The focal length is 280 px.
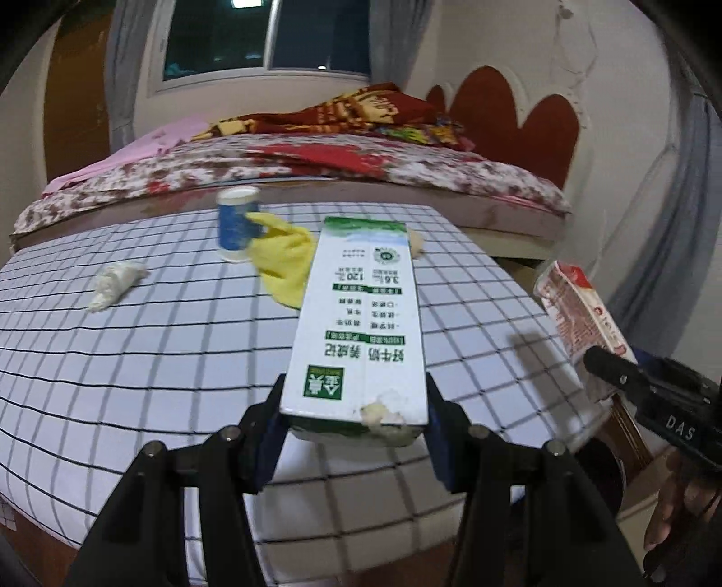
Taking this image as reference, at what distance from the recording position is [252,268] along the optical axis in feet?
1.049

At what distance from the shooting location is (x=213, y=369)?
20.2cm

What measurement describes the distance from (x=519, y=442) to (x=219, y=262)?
37.8 cm

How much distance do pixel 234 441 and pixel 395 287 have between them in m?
0.095

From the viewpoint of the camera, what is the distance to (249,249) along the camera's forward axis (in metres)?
0.323

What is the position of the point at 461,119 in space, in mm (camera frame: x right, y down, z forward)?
(644, -1109, 1264)

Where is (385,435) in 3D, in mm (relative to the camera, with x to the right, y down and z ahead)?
(12, 48, 95)

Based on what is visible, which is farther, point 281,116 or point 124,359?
point 281,116

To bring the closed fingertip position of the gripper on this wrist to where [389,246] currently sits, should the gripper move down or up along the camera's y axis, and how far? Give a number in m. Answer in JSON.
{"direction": "up", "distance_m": 0.068}

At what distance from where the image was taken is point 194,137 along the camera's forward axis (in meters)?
0.938

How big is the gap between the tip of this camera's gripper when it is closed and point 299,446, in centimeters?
7.4

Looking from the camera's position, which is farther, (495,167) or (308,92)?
(308,92)

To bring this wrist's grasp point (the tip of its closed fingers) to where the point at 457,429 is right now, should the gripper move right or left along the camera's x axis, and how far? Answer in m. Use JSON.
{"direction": "right", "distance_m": 0.034}

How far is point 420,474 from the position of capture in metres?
0.153

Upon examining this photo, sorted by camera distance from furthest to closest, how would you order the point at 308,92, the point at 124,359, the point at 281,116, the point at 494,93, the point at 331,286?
the point at 308,92 → the point at 281,116 → the point at 494,93 → the point at 124,359 → the point at 331,286

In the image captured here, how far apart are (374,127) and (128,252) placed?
130.2 cm

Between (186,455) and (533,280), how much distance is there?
121.2 cm

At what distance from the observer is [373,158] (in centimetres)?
58.3

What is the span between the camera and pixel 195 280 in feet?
0.953

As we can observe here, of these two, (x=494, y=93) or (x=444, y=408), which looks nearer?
(x=444, y=408)

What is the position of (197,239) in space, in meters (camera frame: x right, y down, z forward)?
(-0.238, -0.104, 0.367)

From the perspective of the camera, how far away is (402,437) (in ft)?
0.314

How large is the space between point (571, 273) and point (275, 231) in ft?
0.941

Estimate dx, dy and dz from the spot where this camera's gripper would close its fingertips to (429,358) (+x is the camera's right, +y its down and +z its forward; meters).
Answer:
(0.067, 0.010, 0.103)

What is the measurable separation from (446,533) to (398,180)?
0.631 meters

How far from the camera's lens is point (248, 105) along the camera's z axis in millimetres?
1413

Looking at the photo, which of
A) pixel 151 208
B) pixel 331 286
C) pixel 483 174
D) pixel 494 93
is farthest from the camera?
pixel 494 93
